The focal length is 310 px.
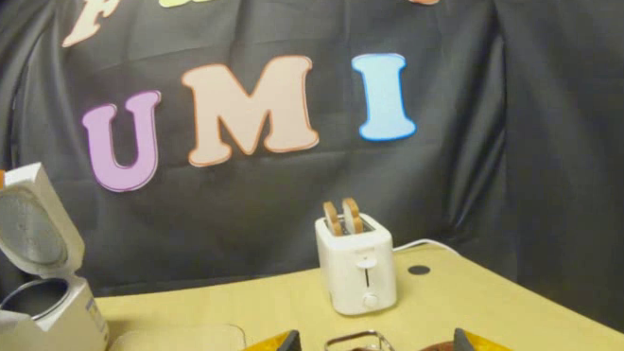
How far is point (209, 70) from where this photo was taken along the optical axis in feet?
2.540

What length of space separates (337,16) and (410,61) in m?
0.288

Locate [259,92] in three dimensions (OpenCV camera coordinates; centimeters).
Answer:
(-15.3, -26.0, 80.7)

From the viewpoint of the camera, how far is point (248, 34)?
801 mm

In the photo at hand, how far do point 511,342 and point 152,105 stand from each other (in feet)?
3.300

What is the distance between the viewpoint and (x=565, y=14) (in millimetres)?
603

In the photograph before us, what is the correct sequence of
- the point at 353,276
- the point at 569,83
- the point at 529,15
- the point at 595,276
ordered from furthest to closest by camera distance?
1. the point at 529,15
2. the point at 569,83
3. the point at 595,276
4. the point at 353,276

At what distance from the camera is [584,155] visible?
0.619 meters

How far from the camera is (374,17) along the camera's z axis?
0.861 metres

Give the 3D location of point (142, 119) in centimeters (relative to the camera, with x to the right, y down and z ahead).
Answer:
(-48.9, -19.1, 75.2)

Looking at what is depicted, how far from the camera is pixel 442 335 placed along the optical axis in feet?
1.251

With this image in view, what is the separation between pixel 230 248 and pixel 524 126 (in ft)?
3.307

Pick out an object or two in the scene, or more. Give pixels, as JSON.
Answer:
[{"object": "clear container", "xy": [168, 344]}]

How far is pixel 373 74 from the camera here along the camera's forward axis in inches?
33.54

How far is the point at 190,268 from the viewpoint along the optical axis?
0.797 metres

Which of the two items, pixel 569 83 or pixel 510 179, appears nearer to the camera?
pixel 569 83

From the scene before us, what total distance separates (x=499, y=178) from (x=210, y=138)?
899 millimetres

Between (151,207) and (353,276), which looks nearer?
(353,276)
